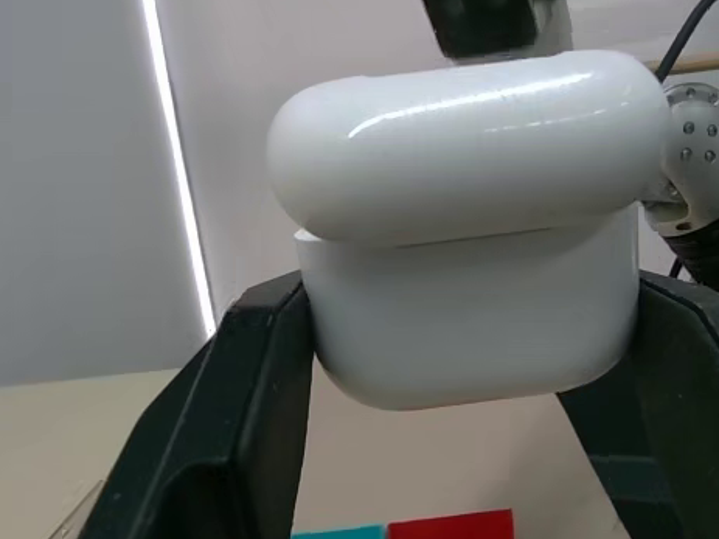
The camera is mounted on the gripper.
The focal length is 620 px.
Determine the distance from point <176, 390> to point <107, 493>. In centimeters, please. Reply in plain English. Around 1.2 cm.
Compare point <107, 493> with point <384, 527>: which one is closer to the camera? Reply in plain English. Point <107, 493>.
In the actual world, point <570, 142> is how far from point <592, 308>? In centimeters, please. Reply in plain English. Just about 2.7 cm.
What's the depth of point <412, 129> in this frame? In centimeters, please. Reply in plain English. I'd estimate 7.2 cm.
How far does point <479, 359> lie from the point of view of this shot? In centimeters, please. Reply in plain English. Roughly 9.0 cm.
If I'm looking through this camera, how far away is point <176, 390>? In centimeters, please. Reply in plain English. I'd say 6.9 cm.
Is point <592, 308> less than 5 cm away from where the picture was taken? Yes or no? no
